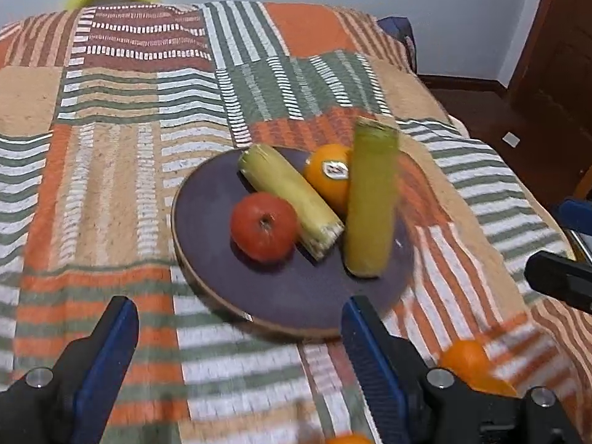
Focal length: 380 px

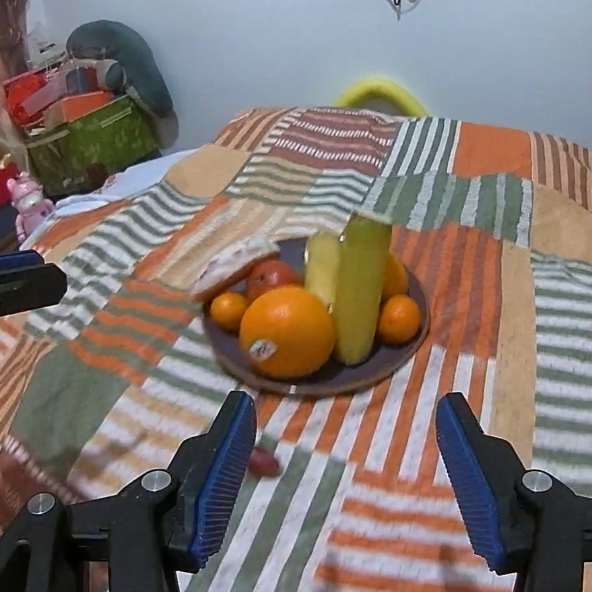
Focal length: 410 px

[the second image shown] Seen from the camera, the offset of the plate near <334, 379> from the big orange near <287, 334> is 30 mm right, 35 mm down and 30 mm forward.
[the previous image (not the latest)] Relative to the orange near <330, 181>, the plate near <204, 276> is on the left in the image.
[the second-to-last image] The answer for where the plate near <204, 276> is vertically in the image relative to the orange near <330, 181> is down.
